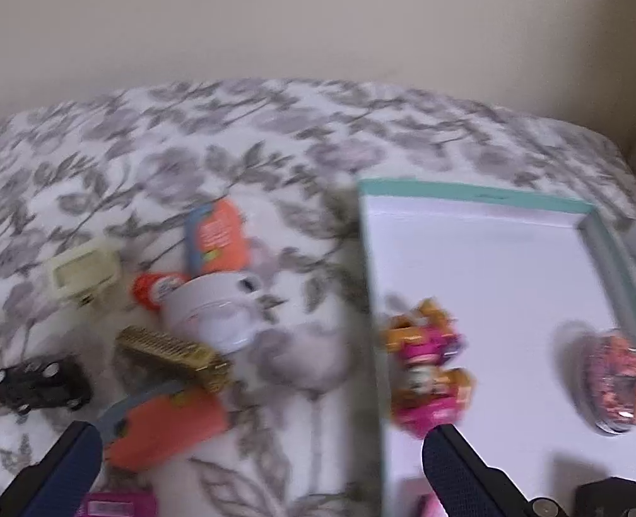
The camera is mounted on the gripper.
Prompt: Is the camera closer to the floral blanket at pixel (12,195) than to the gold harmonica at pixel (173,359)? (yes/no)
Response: No.

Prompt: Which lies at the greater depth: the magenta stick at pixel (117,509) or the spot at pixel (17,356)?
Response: The spot at pixel (17,356).

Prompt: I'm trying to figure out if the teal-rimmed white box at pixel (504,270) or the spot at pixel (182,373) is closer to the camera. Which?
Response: The spot at pixel (182,373).

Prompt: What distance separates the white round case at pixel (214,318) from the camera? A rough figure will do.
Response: 0.21 m.

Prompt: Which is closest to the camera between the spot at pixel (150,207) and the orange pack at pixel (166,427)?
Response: The orange pack at pixel (166,427).

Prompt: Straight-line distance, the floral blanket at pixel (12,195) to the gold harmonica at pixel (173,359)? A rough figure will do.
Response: 0.31 m.

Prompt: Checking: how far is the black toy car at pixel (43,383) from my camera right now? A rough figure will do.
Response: 0.17 m.

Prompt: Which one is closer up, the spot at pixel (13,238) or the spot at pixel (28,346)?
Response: The spot at pixel (28,346).

